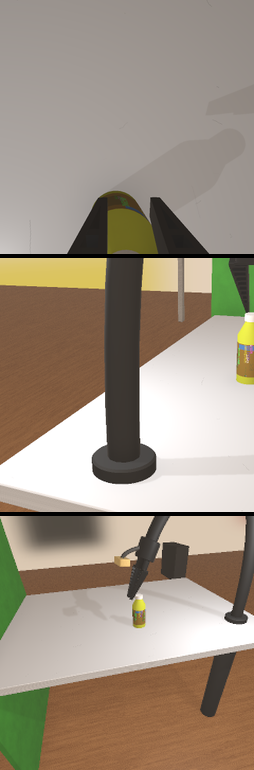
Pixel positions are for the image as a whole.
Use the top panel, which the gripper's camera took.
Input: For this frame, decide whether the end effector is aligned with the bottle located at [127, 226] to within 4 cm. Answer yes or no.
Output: Yes
